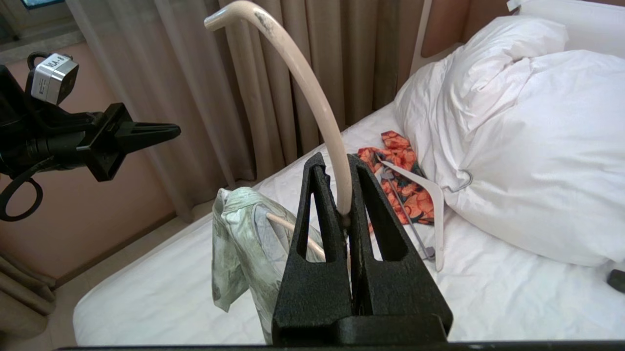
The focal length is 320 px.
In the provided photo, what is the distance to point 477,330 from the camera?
0.751m

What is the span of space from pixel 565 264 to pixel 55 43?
1.907 m

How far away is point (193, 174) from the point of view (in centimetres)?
196.5

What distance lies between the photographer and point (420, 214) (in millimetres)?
1006

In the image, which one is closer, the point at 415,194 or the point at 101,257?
the point at 415,194

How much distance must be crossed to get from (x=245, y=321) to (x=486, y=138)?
0.844 m

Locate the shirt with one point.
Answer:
(239, 234)

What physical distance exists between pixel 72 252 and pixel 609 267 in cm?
225.2

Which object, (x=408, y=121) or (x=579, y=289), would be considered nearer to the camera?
(x=579, y=289)

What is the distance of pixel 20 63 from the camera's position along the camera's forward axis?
1139mm

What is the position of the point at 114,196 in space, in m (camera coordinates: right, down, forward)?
(-1.084, 0.103, 1.687)

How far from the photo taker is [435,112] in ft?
3.620

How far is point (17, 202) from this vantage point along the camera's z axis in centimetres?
137.8

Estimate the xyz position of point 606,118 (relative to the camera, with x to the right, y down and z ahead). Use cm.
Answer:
(72.6, -14.5, 76.4)

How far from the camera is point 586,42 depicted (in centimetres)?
107.3

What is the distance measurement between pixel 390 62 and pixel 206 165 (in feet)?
4.542

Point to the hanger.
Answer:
[312,97]

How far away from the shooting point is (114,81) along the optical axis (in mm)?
1366

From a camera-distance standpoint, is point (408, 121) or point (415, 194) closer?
point (415, 194)
